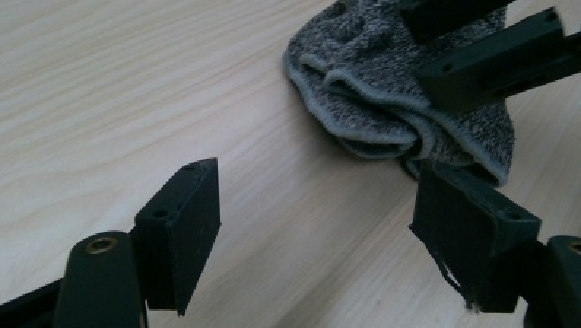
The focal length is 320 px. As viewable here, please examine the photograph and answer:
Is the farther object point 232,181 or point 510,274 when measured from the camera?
point 232,181

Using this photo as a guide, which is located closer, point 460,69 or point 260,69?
point 460,69

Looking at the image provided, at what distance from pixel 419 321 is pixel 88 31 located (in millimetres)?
226

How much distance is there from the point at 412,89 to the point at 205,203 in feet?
0.31

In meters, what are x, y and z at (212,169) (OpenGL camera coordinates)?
(-0.021, -0.002, -0.087)

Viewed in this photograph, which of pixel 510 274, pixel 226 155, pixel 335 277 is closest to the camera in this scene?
pixel 510 274

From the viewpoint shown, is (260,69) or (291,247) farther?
(260,69)

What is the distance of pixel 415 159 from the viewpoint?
15.6 cm

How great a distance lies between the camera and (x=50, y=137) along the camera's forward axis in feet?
0.46

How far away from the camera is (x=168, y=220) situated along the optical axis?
0.07m

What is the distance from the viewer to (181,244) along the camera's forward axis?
2.74 inches

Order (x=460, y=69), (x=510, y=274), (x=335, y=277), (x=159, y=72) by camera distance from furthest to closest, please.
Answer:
(x=159, y=72) > (x=335, y=277) > (x=460, y=69) > (x=510, y=274)

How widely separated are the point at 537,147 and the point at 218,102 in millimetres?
201

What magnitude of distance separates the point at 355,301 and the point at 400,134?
7.2 centimetres

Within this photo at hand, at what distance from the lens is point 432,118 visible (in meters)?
0.13

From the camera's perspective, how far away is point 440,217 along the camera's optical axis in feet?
0.28

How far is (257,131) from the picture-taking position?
6.46 inches

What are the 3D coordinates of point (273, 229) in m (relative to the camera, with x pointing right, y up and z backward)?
(-0.007, -0.028, -0.137)

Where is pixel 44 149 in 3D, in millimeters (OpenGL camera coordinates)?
(-107, 6, -136)

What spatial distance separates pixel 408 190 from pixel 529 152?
9.8cm

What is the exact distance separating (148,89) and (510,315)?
0.20m

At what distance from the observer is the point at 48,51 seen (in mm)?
167

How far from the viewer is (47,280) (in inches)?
4.33
